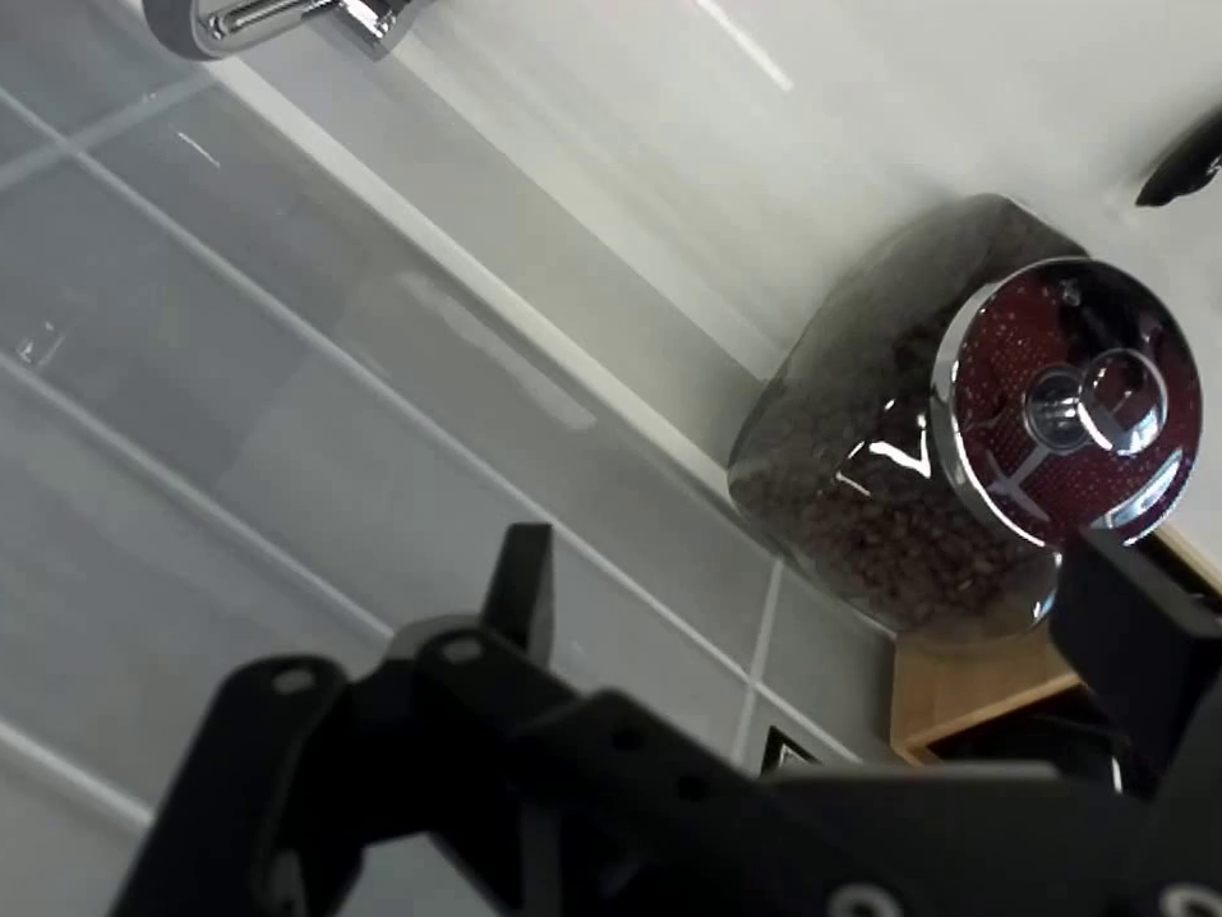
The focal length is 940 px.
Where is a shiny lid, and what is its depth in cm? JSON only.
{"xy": [1069, 391], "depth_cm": 40.3}
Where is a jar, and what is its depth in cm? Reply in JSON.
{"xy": [972, 425], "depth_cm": 39.7}
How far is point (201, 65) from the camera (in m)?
0.472
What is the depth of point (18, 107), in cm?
39.1
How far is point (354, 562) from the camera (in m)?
0.381
